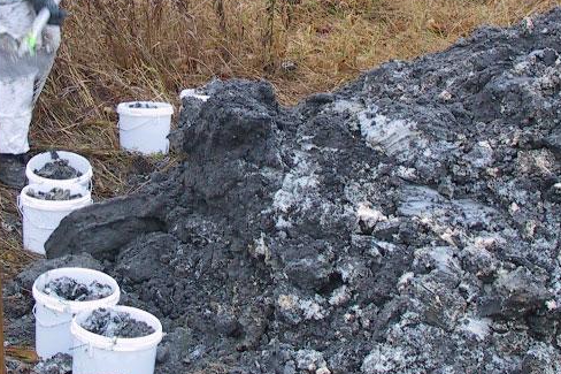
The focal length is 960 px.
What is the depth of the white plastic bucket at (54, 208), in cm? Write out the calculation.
Opposite edges: (17, 202), (92, 202)
Physical span ~ 30.2 cm
Apparent span = 92 - 17 = 75 px
Distance from the camera = focal length * physical span / apparent span = 960 * 30.2 / 75 = 386.6 cm
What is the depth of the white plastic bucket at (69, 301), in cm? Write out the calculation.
Opposite edges: (69, 266), (69, 356)
Physical span ~ 28.5 cm
Apparent span = 356 - 266 = 90 px
Distance from the camera = focal length * physical span / apparent span = 960 * 28.5 / 90 = 304.0 cm
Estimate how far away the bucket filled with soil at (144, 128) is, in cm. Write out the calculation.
Opposite edges: (117, 127), (171, 127)
Physical span ~ 27.2 cm
Apparent span = 171 - 117 = 54 px
Distance from the camera = focal length * physical span / apparent span = 960 * 27.2 / 54 = 483.6 cm
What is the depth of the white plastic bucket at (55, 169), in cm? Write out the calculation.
Opposite edges: (25, 169), (93, 171)
Physical span ~ 29.4 cm
Apparent span = sqrt((93 - 25)**2 + (171 - 169)**2) = 68 px
Distance from the camera = focal length * physical span / apparent span = 960 * 29.4 / 68 = 415.1 cm
